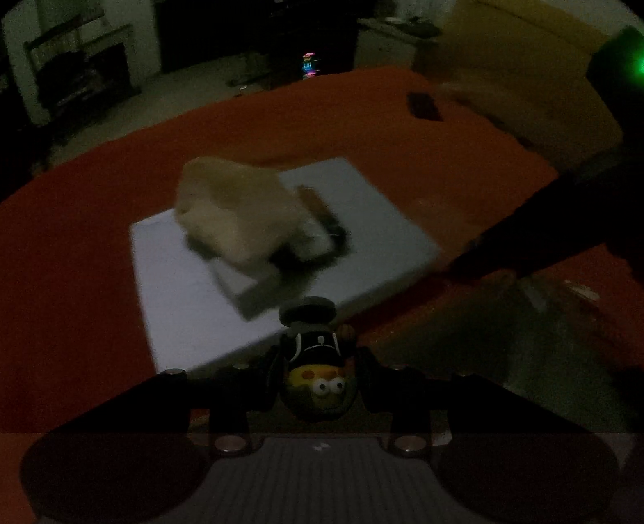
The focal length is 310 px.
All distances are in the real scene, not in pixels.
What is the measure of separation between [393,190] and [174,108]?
1.973m

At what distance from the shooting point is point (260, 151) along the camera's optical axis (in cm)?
55.8

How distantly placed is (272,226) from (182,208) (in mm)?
130

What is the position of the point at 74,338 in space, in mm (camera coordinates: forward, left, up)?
(302, 329, -94)

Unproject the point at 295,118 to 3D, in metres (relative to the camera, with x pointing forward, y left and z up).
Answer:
(0.648, 0.059, 0.328)

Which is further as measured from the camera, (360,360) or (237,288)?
(237,288)

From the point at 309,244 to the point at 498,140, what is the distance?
0.692m

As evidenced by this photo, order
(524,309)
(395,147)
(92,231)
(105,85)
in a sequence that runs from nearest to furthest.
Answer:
(524,309), (92,231), (395,147), (105,85)

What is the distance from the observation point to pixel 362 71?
0.884 m

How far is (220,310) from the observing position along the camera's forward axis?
1.009 ft

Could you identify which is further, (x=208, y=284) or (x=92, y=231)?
(x=92, y=231)

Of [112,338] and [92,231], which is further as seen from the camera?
[92,231]

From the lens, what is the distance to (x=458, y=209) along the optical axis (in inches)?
19.47

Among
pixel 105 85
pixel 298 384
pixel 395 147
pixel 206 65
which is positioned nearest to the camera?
pixel 298 384

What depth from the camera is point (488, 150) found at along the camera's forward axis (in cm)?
64.7

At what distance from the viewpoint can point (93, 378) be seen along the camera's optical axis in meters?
0.275

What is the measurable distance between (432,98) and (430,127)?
0.716 feet

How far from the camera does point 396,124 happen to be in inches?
26.27

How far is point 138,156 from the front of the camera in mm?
547

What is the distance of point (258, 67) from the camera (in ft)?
6.449

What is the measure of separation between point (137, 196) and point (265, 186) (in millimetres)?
329

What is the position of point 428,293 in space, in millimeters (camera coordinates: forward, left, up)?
(375, -136, -39)

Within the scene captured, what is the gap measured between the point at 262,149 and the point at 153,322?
1.302 ft
